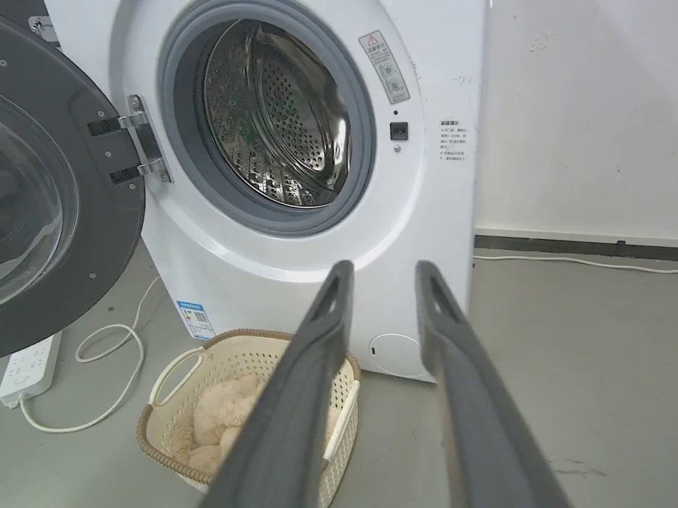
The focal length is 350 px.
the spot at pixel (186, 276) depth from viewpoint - 71.9 cm
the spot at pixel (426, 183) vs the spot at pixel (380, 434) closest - the spot at pixel (426, 183)
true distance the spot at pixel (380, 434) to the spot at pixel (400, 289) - 26.8 cm
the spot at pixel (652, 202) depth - 79.1 cm
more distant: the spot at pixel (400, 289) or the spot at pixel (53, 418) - the spot at pixel (53, 418)
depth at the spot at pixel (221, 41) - 52.6 cm
